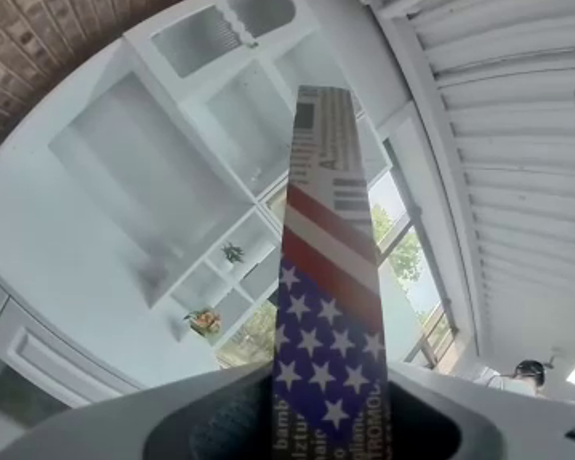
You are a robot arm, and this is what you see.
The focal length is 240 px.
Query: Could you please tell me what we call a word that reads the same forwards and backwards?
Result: A palindrome
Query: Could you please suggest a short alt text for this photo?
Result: Star-and-stripe patterned item before white shelves
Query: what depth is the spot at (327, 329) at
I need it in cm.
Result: 9
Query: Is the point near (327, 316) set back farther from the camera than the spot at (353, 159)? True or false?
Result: False.
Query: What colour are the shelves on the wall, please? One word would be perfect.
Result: White
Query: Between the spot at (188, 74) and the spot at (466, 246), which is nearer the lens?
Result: spot at (188, 74)
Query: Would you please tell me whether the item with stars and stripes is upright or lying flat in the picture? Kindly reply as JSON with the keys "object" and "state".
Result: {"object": "item with stars and stripes", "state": "upright"}
